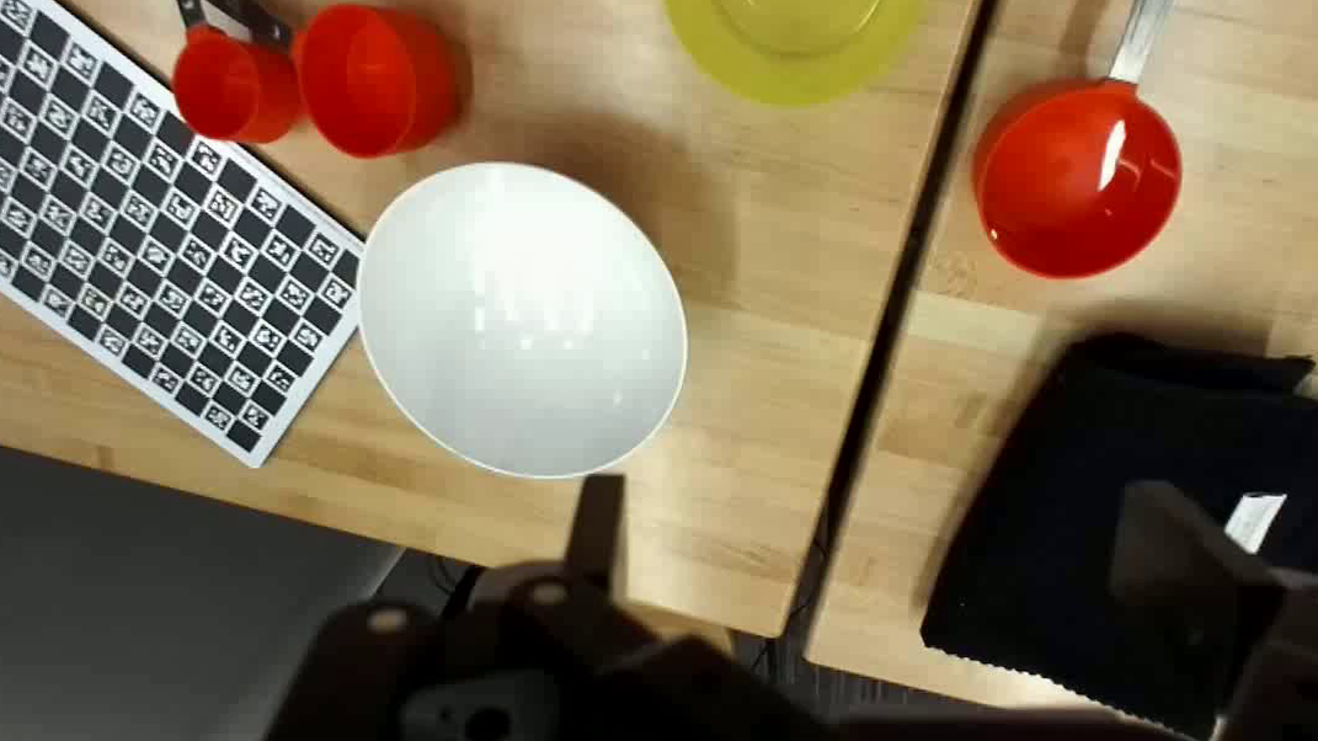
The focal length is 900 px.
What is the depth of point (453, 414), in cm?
50.6
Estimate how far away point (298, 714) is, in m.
0.093
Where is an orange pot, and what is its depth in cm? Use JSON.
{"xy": [1074, 184], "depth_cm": 45.7}
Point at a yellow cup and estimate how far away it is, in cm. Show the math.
Position in the image: (796, 37)
Edge pixels: (678, 41), (908, 41)
Apparent size = 908 - 678 = 230 px
True size ≈ 10.9 cm
Depth = focal length * true size / apparent size = 900 * 10.9 / 230 = 42.7 cm
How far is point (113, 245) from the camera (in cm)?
55.9
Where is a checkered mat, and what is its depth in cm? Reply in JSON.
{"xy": [135, 213], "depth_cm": 54.5}
